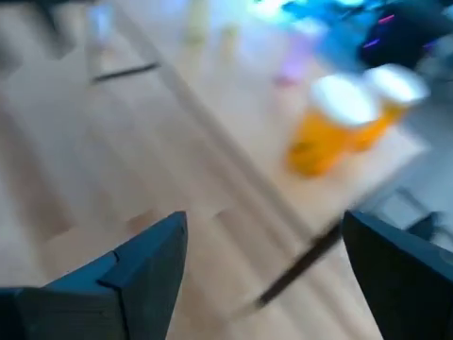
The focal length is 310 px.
1. In the approach direction, what's the distance between the fingertips and the white cap at x=346, y=100?
1. 12.4 cm
2. 8.2 cm
1
2. How should I move, left or right, to get my gripper in line with the white cap at x=346, y=100?
1. right
2. left
1
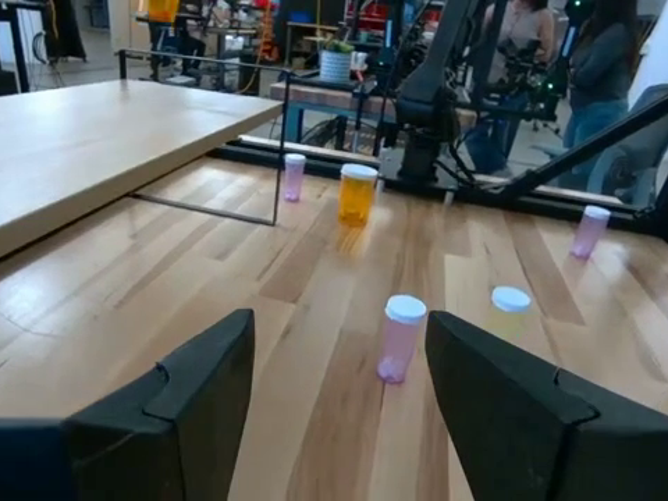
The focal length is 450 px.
3. In the approach direction, what's the distance between the fingertips and the pale yellow bottle at x=510, y=299?
1. 11.2 cm
2. 37.3 cm
3. 20.4 cm
3
4. How should I move, left or right, to get my gripper in line with the pale yellow bottle at x=510, y=299?
1. left
2. right
2
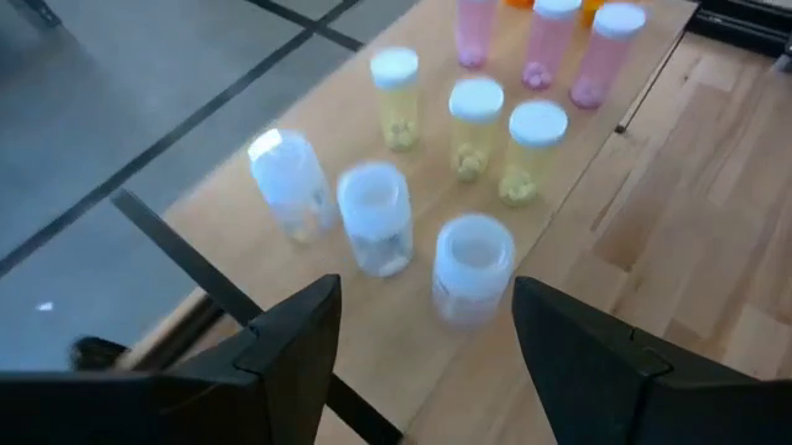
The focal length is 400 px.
5. In the approach direction, what's the distance between the fingertips and the pale yellow bottle at x=537, y=121?
1. 34.1 cm
2. 18.9 cm
3. 10.5 cm
3
6. How should I move, left or right, to get my gripper in line with the white cap at x=477, y=94?
1. left
2. right
2
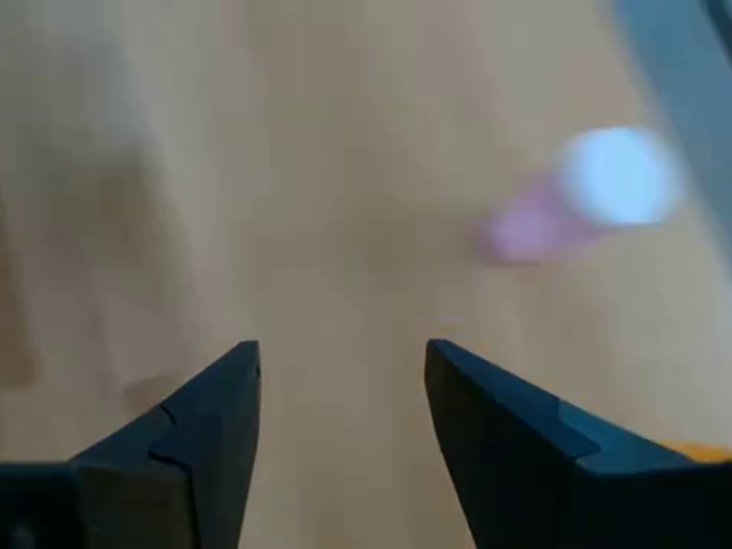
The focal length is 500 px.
7. In the approach direction, what's the distance between the fingertips and the pink bottle?
1. 3.8 cm
2. 2.6 cm
3. 5.6 cm
2
8. How should I move, left or right, to get my gripper in line with the pink bottle?
1. left
2. right
2
